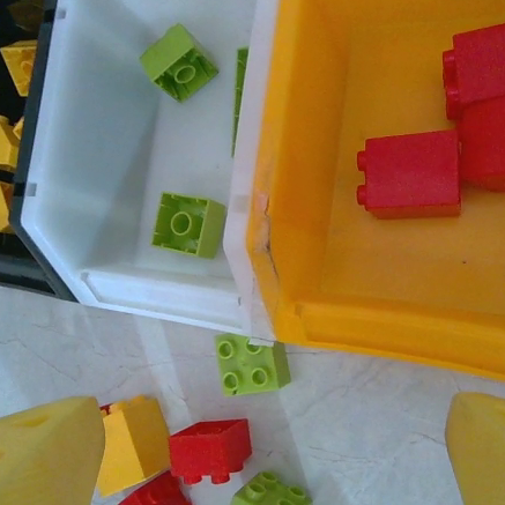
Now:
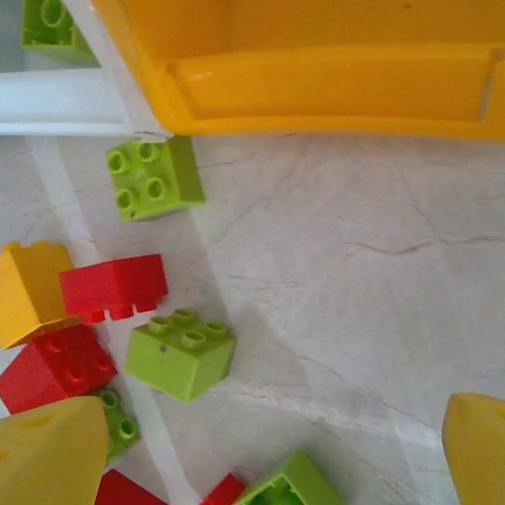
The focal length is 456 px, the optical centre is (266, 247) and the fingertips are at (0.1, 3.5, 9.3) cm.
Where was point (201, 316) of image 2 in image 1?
[282, 479]
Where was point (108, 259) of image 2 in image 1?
[198, 419]
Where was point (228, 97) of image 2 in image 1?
[337, 331]
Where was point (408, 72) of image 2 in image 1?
[477, 341]
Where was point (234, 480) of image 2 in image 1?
out of view
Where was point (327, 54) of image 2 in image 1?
[418, 321]
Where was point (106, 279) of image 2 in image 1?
[214, 449]
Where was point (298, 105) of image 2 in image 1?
[391, 345]
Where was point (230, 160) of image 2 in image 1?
[315, 351]
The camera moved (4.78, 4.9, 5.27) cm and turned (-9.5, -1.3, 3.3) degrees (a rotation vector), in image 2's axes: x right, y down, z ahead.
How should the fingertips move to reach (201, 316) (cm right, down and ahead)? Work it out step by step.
In image 1: (282, 479)
Lens distortion: small
Without the rotation = (282, 479) rotated by (9.5, 1.3, -3.3) degrees = (301, 389)
Parallax in x = 301 - 201 = 100 px
Pixels from centre = 301 - 266 = 35 px
Depth = (focal length * move right - pixels from centre * move ahead) / parallax = (456 * 4.78 - 35 * 5.27) / 100 = (2179.68 - 184.45) / 100 = 1995.23 / 100 = 20.0 cm
Right of the camera = (x - centre x) * depth / focal length = (201 - 266) * 20.0 / 456 = -2.9 cm
Down from the camera = (y - centre y) * depth / focal length = (316 - 247) * 20.0 / 456 = 3.0 cm
From the fingertips = (right, down, depth) - fingertips = (-2.9, 3.0, 20.0) - (0.1, 3.5, 9.3) = (-3.0, -0.5, 10.7) cm
Is that point where the fingertips would close? no
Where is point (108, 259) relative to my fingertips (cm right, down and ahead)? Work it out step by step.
In image 1: (198, 419)
Lens distortion: small
Without the rotation = (198, 419) rotated by (9.5, 1.3, -3.3) degrees = (219, 340)
Parallax in x = 219 - 108 = 111 px
Pixels from centre = 219 - 266 = -47 px
Depth = (focal length * move right - pixels from centre * move ahead) / parallax = (456 * 4.78 - (-47) * 5.27) / 111 = (2179.68 - (-247.69)) / 111 = 2427.37 / 111 = 21.9 cm
Right of the camera = (x - centre x) * depth / focal length = (108 - 266) * 21.9 / 456 = -7.6 cm
Down from the camera = (y - centre y) * depth / focal length = (259 - 247) * 21.9 / 456 = 0.6 cm
From the fingertips = (right, down, depth) - fingertips = (-7.6, 0.6, 21.9) - (0.1, 3.5, 9.3) = (-7.7, -2.9, 12.6) cm
Is that point where the fingertips would close? no
